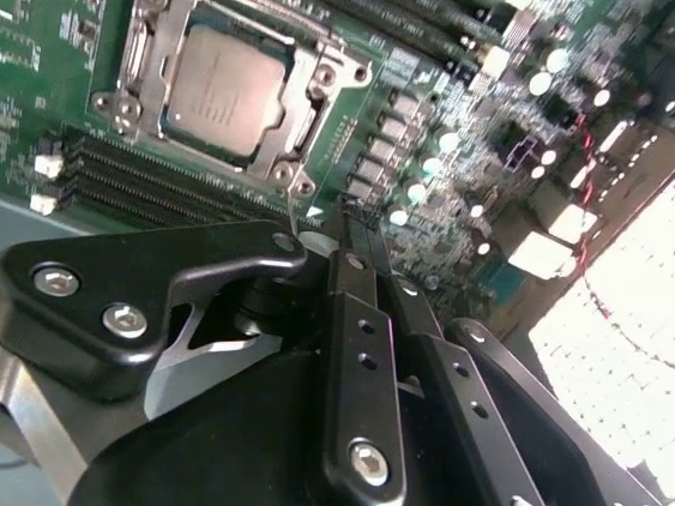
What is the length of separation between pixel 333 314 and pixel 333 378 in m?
0.020

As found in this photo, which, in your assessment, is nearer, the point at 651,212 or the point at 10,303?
the point at 10,303

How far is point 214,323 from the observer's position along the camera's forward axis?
4.16 inches

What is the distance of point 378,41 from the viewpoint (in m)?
0.185

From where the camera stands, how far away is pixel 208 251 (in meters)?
0.095

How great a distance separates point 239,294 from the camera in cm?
10.7

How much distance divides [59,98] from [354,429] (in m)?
0.200

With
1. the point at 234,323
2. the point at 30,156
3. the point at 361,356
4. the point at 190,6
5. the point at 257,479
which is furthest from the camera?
the point at 30,156

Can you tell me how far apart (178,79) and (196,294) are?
0.416 ft

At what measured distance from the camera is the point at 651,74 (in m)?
0.193

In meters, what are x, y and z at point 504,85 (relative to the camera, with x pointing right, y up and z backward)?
(0.068, 0.068, -0.196)

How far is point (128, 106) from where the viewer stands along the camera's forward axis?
0.194 m

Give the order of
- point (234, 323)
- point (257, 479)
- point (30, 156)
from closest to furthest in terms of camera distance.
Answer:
point (257, 479)
point (234, 323)
point (30, 156)

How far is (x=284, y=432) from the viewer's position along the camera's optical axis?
0.231 ft

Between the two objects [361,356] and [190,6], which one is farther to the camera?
[190,6]

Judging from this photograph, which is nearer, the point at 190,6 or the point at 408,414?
the point at 408,414

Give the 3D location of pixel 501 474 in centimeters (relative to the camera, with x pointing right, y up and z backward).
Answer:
(2.4, -3.3, -7.0)

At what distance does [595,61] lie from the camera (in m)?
0.191

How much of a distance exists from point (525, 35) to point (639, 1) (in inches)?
1.63

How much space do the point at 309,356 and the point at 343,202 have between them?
0.079 meters

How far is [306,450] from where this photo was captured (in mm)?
68

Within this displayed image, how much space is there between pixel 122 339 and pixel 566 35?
19.3 cm

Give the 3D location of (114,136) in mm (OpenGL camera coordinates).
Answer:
(-99, 52, -206)
